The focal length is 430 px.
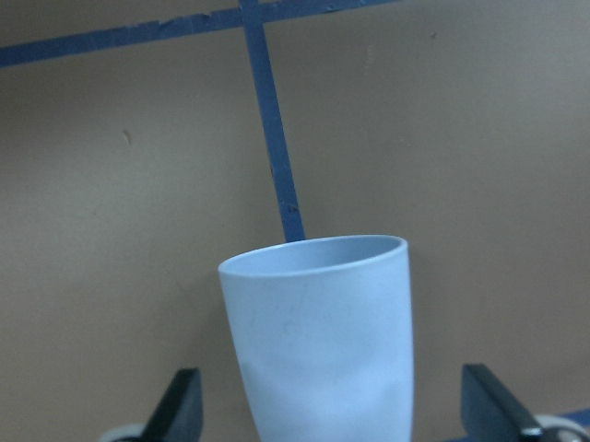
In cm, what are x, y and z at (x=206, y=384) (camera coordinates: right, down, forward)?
(-4.6, 8.3, 21.8)

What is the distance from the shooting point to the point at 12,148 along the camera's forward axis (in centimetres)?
21.3

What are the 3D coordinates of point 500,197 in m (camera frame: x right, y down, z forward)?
(0.109, -0.013, 0.228)

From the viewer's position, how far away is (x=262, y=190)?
0.220 metres

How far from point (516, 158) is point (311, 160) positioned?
0.111 m

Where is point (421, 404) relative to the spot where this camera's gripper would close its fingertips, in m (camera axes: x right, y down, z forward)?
(0.054, 0.038, 0.064)

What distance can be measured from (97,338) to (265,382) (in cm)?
10.6

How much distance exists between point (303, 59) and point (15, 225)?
168 millimetres

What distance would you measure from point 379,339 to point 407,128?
120mm

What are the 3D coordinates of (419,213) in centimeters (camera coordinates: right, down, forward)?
(6.5, -0.5, 22.5)

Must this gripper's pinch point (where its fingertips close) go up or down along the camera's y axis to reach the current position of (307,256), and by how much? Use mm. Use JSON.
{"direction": "up", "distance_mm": 41}

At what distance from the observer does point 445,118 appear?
0.227 metres

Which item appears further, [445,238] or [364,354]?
[445,238]

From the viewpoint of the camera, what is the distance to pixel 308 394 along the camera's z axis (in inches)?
5.98

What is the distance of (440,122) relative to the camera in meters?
0.226

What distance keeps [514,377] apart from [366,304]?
131mm

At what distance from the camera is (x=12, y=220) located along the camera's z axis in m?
0.213

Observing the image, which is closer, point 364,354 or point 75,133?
point 364,354

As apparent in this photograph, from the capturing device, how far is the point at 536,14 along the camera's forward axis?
0.756 feet

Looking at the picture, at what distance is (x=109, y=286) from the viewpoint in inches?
8.48

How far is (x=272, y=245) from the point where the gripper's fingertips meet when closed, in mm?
79

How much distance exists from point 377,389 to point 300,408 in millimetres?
29

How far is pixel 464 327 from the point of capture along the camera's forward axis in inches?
8.90

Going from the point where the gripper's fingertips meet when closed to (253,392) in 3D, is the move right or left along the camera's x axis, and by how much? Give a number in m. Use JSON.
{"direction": "left", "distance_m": 0.028}
